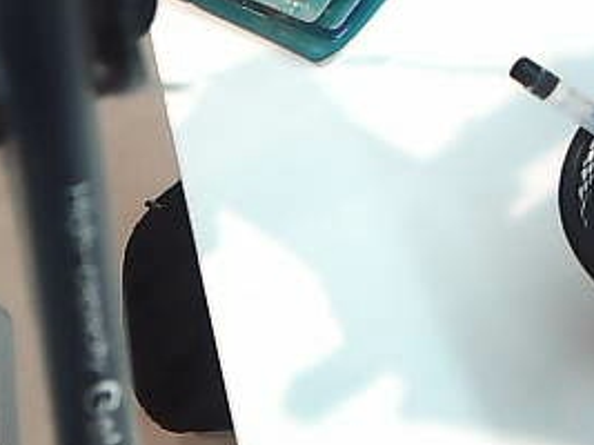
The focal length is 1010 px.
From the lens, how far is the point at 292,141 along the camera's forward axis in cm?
46.8

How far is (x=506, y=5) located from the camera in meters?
0.456

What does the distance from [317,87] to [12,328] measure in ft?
0.664

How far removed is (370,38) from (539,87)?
8.26 inches

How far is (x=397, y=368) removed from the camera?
389 mm

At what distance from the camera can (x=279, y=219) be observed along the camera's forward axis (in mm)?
447

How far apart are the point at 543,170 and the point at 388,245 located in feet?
0.220

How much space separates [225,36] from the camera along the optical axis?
1.717 feet

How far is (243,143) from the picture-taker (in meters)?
0.480

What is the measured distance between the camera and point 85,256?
0.272 ft

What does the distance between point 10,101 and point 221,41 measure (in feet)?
1.500

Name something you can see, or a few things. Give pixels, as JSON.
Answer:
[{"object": "dark pen", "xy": [45, 152]}]

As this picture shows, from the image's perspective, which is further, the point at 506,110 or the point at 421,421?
the point at 506,110

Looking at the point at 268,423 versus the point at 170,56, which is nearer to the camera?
the point at 268,423

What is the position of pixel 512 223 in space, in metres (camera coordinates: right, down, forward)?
(0.082, 0.000, 0.400)

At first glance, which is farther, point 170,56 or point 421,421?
point 170,56

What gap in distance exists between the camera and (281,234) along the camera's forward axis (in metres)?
0.443

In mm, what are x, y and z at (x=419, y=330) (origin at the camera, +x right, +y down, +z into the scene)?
(46, 41, 392)
